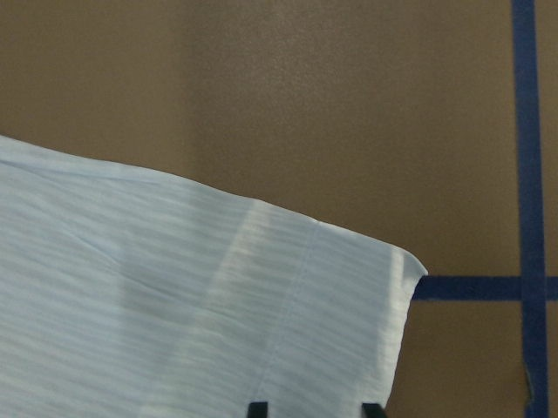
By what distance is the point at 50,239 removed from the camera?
164mm

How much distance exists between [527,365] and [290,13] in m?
0.17

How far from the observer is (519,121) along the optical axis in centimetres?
16.8

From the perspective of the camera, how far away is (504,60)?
171 mm

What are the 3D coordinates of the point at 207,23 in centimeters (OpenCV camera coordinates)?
(-3.1, -7.9, 17.2)

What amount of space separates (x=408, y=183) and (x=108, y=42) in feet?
0.46

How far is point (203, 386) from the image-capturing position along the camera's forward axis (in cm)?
16.0

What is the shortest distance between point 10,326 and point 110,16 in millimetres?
136

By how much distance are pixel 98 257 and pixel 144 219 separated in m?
0.02

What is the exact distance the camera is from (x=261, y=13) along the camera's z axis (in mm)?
173

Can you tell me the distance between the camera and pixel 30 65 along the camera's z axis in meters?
0.17

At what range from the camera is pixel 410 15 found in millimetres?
172

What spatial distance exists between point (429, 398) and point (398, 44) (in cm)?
14.6

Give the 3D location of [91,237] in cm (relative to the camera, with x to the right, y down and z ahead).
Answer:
(-7.7, 1.2, 16.4)

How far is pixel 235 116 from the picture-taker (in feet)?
0.55

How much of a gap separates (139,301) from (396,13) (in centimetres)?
16.2

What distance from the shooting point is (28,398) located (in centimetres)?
16.0

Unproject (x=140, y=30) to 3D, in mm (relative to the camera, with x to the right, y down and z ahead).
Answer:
(-59, -76, 172)
